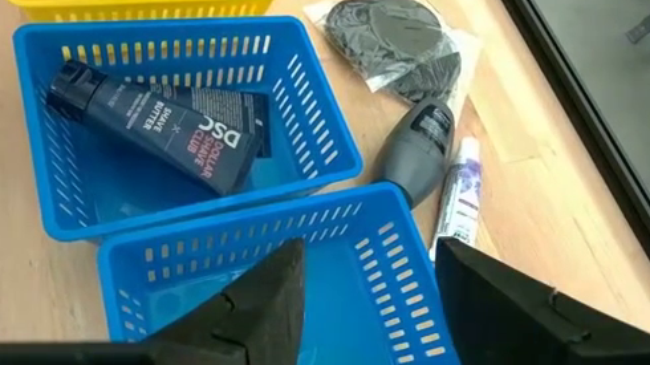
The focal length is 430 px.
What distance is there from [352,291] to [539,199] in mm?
193

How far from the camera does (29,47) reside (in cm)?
20.4

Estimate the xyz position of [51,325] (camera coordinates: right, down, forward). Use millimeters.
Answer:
(-131, 69, 206)

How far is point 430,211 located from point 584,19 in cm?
250.2

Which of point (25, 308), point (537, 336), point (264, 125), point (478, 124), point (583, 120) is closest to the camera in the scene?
point (537, 336)

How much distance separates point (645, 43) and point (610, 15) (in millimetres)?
251

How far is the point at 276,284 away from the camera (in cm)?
7.7

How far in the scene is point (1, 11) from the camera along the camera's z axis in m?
0.266

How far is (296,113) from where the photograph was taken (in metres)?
0.277

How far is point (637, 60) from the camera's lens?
2261 mm

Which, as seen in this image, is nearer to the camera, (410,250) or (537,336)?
(537,336)

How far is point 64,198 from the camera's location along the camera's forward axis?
192 mm

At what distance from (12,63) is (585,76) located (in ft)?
7.630

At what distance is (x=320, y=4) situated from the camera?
365 millimetres

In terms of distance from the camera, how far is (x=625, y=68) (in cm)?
218.6

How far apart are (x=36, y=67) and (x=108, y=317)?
126 millimetres

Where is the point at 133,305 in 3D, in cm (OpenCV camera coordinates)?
(-8.9, 5.7, 19.9)

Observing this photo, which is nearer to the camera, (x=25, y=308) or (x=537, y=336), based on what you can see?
(x=537, y=336)

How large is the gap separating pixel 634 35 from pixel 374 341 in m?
2.788

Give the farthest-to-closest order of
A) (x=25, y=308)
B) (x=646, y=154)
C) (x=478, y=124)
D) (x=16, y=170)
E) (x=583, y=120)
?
(x=646, y=154) > (x=583, y=120) > (x=478, y=124) > (x=16, y=170) > (x=25, y=308)

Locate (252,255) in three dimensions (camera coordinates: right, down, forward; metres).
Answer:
(-0.040, 0.040, 0.240)

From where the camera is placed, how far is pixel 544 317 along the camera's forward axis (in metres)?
0.064

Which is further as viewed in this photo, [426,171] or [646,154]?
[646,154]
